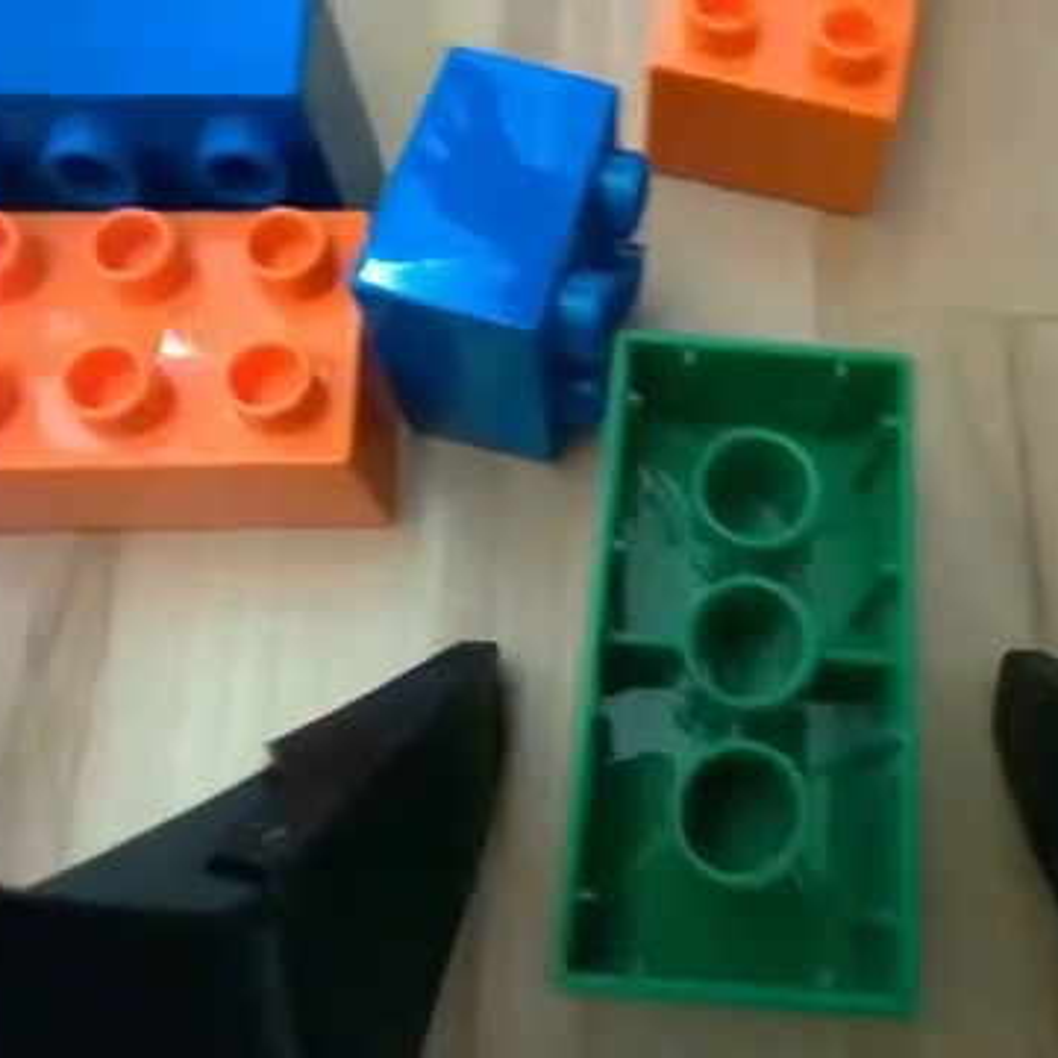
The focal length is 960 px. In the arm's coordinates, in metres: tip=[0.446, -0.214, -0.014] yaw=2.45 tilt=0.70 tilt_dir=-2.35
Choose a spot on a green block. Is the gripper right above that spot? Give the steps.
Green block: pixel (745, 662)
Going straight down, the gripper lands at: (757, 704)
Offset right in the picture ≈ -0.004 m
Offset up in the picture ≈ 0.000 m
Picture right, in the arm's axes = (cos(yaw), sin(yaw)) = (cos(2.45), sin(2.45)) = (-0.770, 0.638)
Picture up, in the arm's axes = (-sin(yaw), cos(yaw)) = (-0.638, -0.770)
Move = offset right · picture right + offset up · picture up = -0.004 · (-0.770, 0.638) + 0.000 · (-0.638, -0.770) = (0.003, -0.003) m
Goal = tip + move = (0.446, -0.214) + (0.003, -0.003) = (0.449, -0.217) m
Length of the move = √(0.003² + (-0.003)²) = 0.004 m
Lined up (within 0.02 m)? 0.004 < 0.02, so yes
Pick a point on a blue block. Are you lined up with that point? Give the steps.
Blue block: pixel (492, 251)
Going straight down, the gripper lands at: (757, 704)
Offset right in the picture ≈ -0.029 m
Offset up in the picture ≈ 0.035 m
Picture right, in the arm's axes = (cos(yaw), sin(yaw)) = (cos(2.45), sin(2.45)) = (-0.770, 0.638)
Picture up, in the arm's axes = (-sin(yaw), cos(yaw)) = (-0.638, -0.770)
Move = offset right · picture right + offset up · picture up = -0.029 · (-0.770, 0.638) + 0.035 · (-0.638, -0.770) = (0.000, -0.045) m
Goal = tip + move = (0.446, -0.214) + (0.000, -0.045) = (0.446, -0.259) m
Length of the move = √(0.000² + (-0.045)²) = 0.045 m
Lined up (within 0.02 m)? 0.045 ≥ 0.02, so no
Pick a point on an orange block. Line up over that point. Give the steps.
Orange block: pixel (45, 371)
Going straight down, the gripper lands at: (757, 704)
Offset right in the picture ≈ -0.073 m
Offset up in the picture ≈ 0.028 m
Picture right, in the arm's axes = (cos(yaw), sin(yaw)) = (cos(2.45), sin(2.45)) = (-0.770, 0.638)
Picture up, in the arm's axes = (-sin(yaw), cos(yaw)) = (-0.638, -0.770)
Move = offset right · picture right + offset up · picture up = -0.073 · (-0.770, 0.638) + 0.028 · (-0.638, -0.770) = (0.038, -0.068) m
Goal = tip + move = (0.446, -0.214) + (0.038, -0.068) = (0.484, -0.282) m
Length of the move = √(0.038² + (-0.068)²) = 0.078 m
Lined up before the move (within 0.02 m)? 0.078 ≥ 0.02, so no
